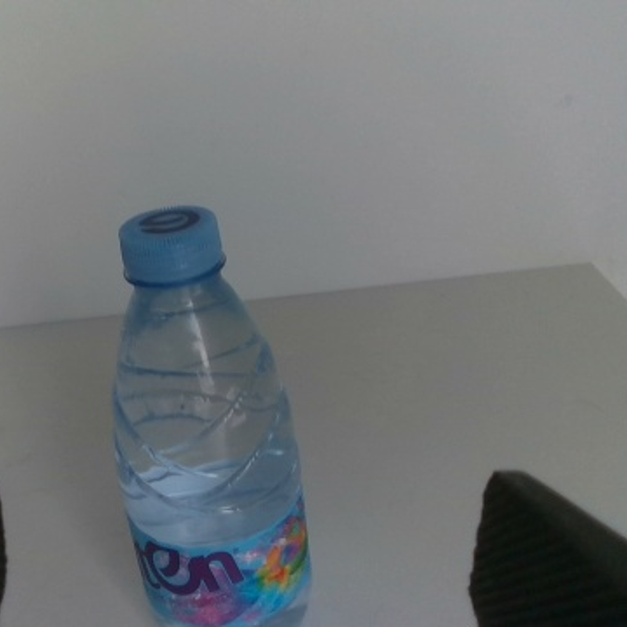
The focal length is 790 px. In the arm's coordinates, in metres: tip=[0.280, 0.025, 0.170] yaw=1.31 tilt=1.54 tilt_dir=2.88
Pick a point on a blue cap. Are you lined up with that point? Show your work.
Blue cap: pixel (171, 244)
Where the gripper would land, going straight down: below the image
Offset right in the image ~ -0.015 m
Offset up in the image ~ 0.130 m
Image right, in the arm's axes = (cos(yaw), sin(yaw)) = (cos(1.31), sin(1.31)) = (0.258, 0.966)
Image up, in the arm's axes = (-sin(yaw), cos(yaw)) = (-0.966, 0.258)
Move = offset right * image right + offset up * image up = -0.015 * (0.258, 0.966) + 0.130 * (-0.966, 0.258) = (-0.129, 0.019) m
New position = tip + move = (0.280, 0.025) + (-0.129, 0.019) = (0.151, 0.044) m
Length of the move = sqrt((-0.129)**2 + 0.019**2) = 0.130 m
Lined up (within 0.02 m)? 0.130 >= 0.02, so no
